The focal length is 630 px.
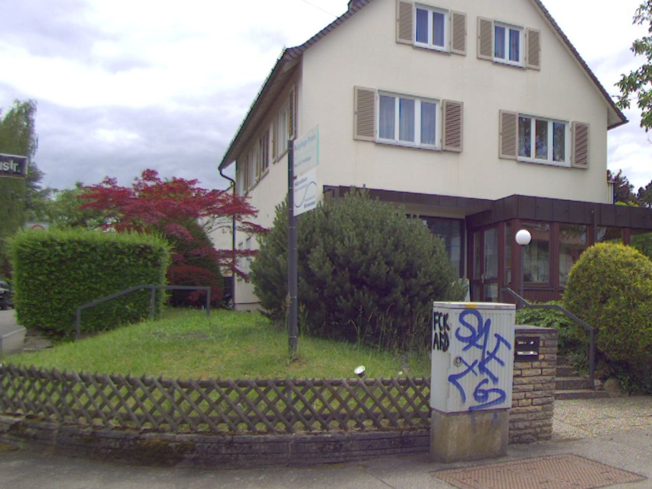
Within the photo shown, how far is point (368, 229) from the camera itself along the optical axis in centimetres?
843

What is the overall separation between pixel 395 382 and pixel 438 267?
2.86m

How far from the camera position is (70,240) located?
46.2 ft

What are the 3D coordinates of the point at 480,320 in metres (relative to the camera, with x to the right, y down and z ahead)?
(1.45, 0.69, 5.78)

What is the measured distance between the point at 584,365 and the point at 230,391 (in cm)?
623

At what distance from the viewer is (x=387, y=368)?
7.15 metres

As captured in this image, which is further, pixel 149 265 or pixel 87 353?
pixel 149 265

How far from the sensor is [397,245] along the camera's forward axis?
8491 millimetres

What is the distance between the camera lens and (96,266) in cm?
1420

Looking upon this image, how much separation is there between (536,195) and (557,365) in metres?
7.21

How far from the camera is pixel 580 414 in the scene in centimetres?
734

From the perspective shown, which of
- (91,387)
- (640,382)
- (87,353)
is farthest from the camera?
(640,382)

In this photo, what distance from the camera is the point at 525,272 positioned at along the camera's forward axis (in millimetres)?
16023

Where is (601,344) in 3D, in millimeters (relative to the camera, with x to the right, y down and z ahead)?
(4273, 1467, 9267)

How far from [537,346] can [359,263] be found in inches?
107

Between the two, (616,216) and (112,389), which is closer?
(112,389)

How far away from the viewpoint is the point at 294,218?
29.0 ft

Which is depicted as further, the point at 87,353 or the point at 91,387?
the point at 87,353

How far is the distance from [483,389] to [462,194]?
11353mm

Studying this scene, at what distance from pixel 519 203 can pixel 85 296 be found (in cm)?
1031

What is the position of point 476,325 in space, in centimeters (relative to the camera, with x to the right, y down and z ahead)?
(141, 72, 578)

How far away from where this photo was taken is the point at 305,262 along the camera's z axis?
28.0 ft

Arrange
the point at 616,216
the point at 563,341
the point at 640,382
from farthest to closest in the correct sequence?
the point at 616,216
the point at 563,341
the point at 640,382
